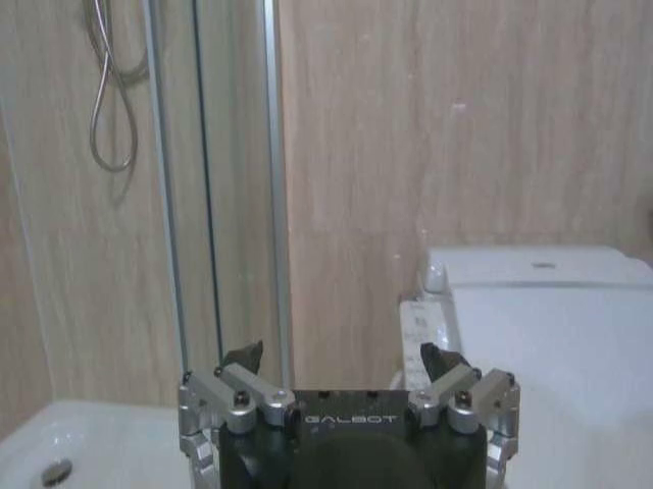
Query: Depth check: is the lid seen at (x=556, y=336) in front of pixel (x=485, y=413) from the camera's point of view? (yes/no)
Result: no
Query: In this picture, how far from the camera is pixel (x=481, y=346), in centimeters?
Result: about 54.0 cm
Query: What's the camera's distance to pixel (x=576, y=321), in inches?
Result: about 21.6 in
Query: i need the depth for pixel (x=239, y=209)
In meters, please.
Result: about 0.948 m
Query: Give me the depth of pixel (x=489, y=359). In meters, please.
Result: about 0.523 m
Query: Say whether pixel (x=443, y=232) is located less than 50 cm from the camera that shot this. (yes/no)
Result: no
